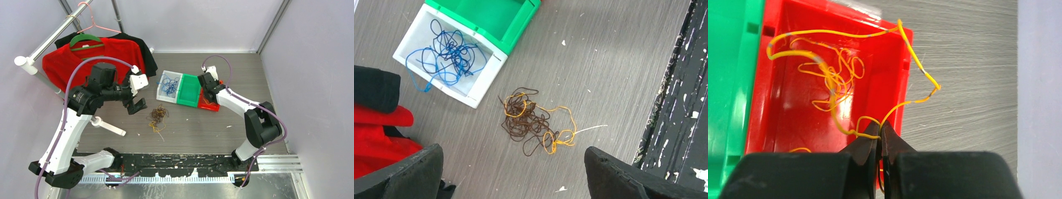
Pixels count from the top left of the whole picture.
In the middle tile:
With the gripper as reference, the white bin seen at (446, 54) sits to the left.
Projected onto the approach axis, the distance from the fingertips to the white bin seen at (446, 54) comes to 323 millimeters.
